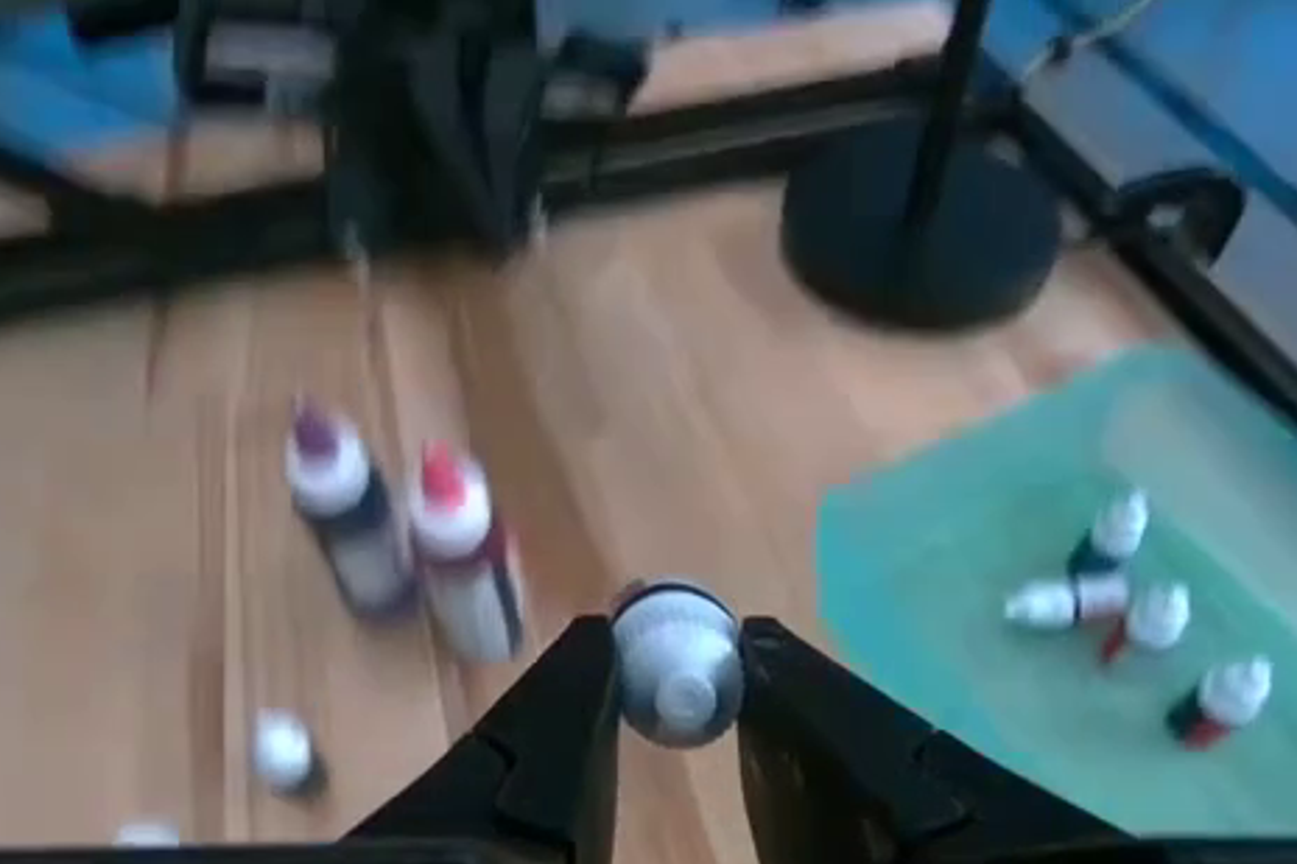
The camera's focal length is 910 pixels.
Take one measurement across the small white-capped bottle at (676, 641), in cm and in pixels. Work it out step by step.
Physical span ≈ 2.1 cm
Opposite edges: (672, 581), (685, 749)
Apparent span = sqrt((685 - 672)^2 + (749 - 581)^2) = 169 px
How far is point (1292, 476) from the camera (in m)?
0.407
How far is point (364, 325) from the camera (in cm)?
49.9
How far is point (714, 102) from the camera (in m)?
0.585
